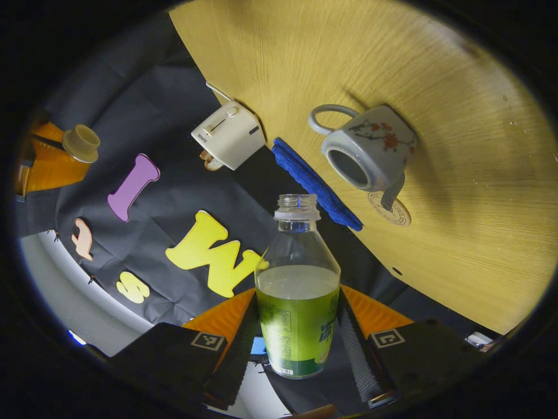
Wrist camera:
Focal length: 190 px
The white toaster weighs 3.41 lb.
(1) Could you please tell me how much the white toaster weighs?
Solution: The white toaster weighs 3.41 lb.
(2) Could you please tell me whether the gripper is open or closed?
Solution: Partly closed, around a bottle
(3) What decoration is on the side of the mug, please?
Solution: Red flowers on a branch
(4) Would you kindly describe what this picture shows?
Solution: A gripper holds a clear bottle with a green label, with a pale mug lying on a wooden surface, a small white toaster, and colourful letter shapes on black cloth beyond it.
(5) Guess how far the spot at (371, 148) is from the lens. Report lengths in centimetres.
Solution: 9.3
